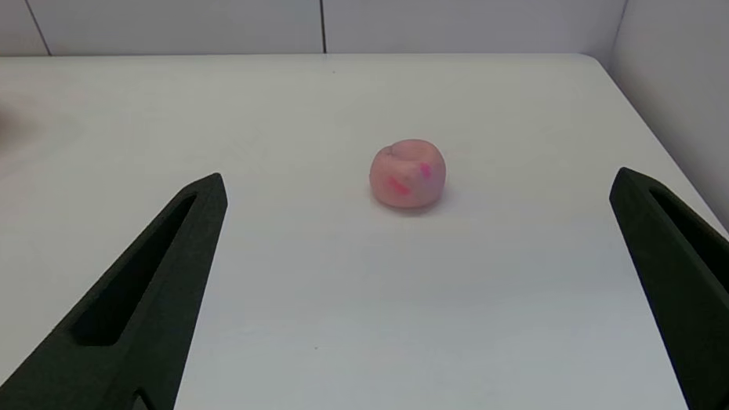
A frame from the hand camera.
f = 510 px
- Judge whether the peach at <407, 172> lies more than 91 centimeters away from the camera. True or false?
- False.
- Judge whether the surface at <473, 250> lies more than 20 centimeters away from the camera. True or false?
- True.
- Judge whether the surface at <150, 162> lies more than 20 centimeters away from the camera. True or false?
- True.
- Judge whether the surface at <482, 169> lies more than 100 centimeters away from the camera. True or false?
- False.
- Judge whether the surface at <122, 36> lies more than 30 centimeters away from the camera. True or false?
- True.
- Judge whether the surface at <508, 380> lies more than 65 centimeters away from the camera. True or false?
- False.
